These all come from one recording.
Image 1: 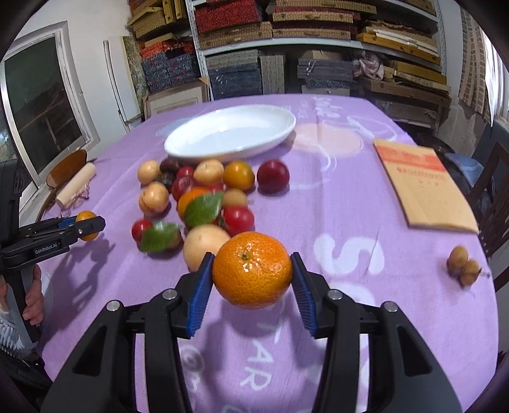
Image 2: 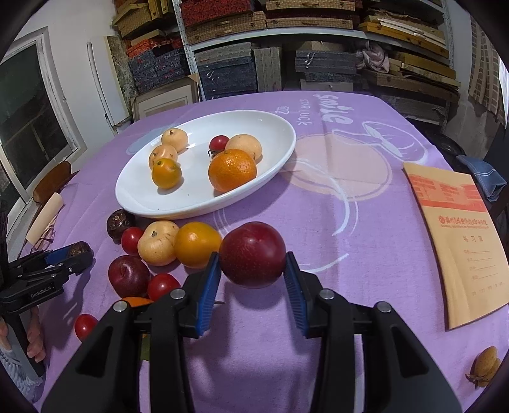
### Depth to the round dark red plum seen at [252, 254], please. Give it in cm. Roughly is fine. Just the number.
10

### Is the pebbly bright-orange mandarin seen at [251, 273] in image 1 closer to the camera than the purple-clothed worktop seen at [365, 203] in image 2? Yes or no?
Yes

